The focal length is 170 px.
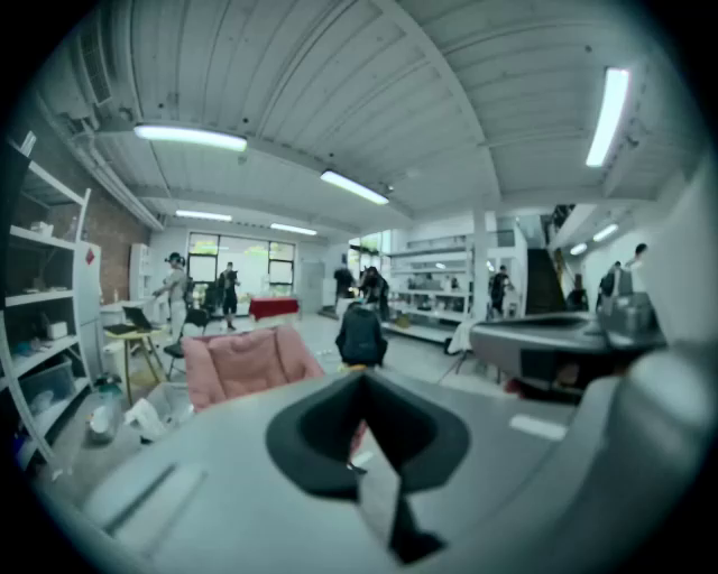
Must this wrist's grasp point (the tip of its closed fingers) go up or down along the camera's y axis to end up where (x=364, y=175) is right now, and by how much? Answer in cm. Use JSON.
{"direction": "up", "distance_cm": 188.5}

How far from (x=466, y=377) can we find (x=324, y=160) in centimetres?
351.1

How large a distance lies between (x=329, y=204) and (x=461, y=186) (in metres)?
2.71

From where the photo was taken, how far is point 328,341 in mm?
3176

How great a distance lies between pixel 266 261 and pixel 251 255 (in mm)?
510

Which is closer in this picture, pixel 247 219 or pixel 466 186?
pixel 466 186

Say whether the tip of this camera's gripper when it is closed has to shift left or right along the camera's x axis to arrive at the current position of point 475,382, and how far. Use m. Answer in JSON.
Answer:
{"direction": "right", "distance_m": 1.362}

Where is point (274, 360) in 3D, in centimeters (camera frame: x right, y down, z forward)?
(-48.5, 40.5, 84.3)

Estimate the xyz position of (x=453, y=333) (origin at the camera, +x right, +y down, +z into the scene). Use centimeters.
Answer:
(181.3, 88.9, 301.2)

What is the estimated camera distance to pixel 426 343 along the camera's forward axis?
3082mm

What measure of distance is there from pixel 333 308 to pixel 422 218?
407.0 cm

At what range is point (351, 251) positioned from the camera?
5897 mm

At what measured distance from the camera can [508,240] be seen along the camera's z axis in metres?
4.26

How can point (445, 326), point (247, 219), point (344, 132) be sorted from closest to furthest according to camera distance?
point (344, 132), point (445, 326), point (247, 219)

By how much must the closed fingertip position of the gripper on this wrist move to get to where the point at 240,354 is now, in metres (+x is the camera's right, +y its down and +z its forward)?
(-0.613, 0.282, 0.602)

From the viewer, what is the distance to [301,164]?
184.3cm

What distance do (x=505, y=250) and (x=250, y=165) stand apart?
675.2 cm

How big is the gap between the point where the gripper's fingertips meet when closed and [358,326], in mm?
1792

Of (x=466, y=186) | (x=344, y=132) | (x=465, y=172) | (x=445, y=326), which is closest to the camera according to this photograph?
(x=344, y=132)

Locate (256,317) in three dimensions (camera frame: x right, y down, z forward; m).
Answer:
(-1.865, 0.528, 2.708)

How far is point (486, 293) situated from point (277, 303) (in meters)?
3.92

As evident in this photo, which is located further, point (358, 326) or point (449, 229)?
point (449, 229)

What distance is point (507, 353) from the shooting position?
0.09 metres

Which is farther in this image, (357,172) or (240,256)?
(240,256)

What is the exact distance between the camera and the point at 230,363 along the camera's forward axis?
25.91 inches

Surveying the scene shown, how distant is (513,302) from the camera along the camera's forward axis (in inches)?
154.45

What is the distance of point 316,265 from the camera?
18.407ft
